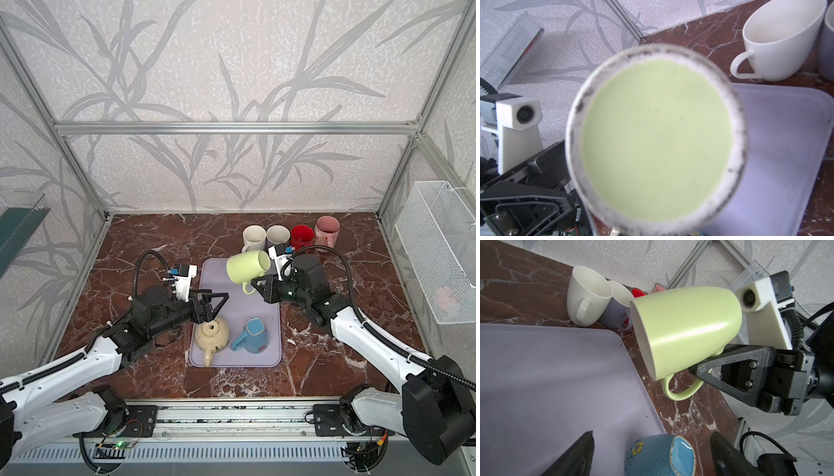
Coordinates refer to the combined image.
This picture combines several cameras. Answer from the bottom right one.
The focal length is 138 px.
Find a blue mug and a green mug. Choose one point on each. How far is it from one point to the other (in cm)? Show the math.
Blue mug: at (660, 460), depth ≈ 19.1 cm
Green mug: at (687, 329), depth ≈ 10.9 cm
Difference across the image ≈ 15.4 cm
Depth difference = 19.1 - 10.9 = 8.2 cm
Straight-line distance = √(difference across the image² + depth difference²) = √(15.4² + 8.2²) = 17.4 cm
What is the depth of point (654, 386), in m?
0.39
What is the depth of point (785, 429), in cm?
54.8
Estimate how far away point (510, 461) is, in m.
0.17
